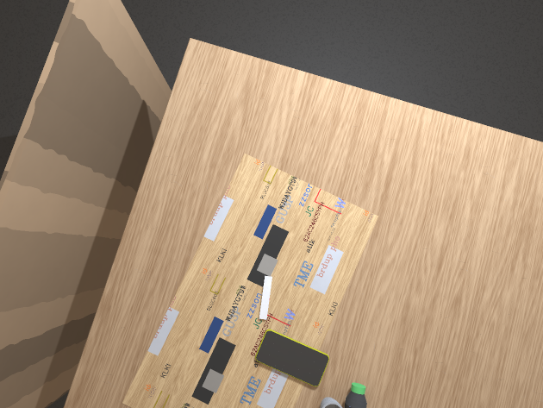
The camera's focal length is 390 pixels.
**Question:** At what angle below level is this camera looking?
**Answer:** Roughly 83°.

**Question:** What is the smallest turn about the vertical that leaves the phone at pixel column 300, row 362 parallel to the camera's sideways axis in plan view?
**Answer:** Roughly 23°.

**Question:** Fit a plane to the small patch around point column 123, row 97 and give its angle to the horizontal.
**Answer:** Roughly 90°.

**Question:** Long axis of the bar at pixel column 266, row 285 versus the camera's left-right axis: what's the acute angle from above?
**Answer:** Roughly 82°.

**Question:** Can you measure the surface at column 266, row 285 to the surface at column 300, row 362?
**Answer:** Roughly 18.1 cm.

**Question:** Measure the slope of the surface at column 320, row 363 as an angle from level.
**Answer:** Roughly 0°.

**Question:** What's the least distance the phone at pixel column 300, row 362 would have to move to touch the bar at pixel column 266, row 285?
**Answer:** Roughly 2.1 cm.

